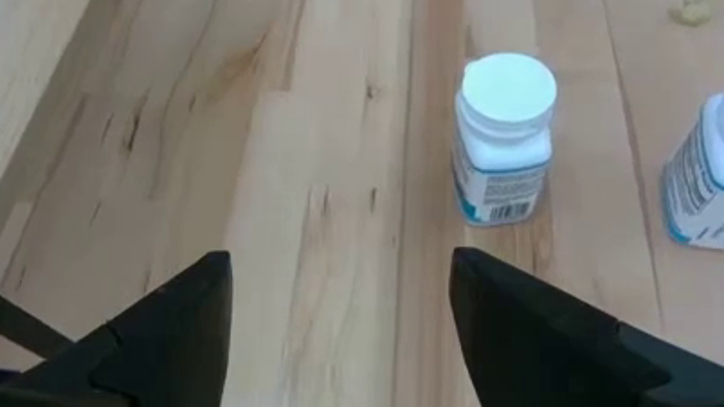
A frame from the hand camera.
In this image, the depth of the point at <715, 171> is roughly 26.3 centimeters.
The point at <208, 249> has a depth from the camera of 32.0 centimeters.
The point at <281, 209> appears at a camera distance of 33.0 centimeters.
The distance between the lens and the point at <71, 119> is 37.6 centimeters.
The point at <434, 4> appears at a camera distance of 40.3 centimeters.
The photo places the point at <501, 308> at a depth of 8.9 centimeters.
